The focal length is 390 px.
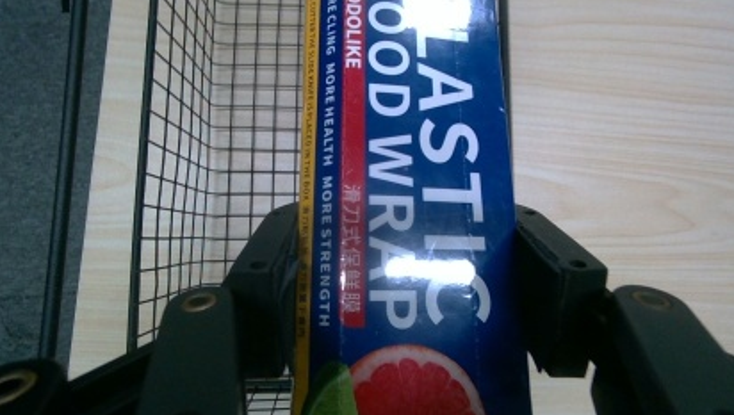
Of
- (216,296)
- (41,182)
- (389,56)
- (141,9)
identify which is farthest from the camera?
(41,182)

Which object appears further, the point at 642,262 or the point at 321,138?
the point at 642,262

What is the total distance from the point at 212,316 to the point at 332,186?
3.4 cm

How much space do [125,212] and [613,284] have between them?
298 millimetres

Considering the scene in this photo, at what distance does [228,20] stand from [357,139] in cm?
19.8

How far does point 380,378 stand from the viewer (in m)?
0.074

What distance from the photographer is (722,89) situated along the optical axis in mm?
255

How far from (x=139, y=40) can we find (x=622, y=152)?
308mm

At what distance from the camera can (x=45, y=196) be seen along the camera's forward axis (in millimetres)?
814

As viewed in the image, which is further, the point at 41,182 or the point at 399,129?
the point at 41,182

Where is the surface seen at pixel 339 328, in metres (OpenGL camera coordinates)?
(-0.005, -0.024, -0.075)

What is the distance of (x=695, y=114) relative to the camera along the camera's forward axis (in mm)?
252

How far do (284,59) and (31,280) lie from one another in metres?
0.906

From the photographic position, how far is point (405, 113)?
0.284 ft

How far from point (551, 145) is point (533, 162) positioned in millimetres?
17

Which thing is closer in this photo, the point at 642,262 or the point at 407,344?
the point at 407,344

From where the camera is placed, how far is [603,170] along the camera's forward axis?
245mm

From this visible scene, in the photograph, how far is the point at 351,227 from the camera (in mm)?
79

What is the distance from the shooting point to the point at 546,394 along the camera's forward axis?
0.767 feet

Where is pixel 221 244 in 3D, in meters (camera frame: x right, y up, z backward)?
(-0.085, -0.022, -0.225)

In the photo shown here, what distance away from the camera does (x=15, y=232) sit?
0.804 m

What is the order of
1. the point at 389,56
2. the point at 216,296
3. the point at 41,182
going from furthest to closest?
the point at 41,182 → the point at 389,56 → the point at 216,296

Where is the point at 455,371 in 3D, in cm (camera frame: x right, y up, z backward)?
(1.7, -3.3, -7.7)
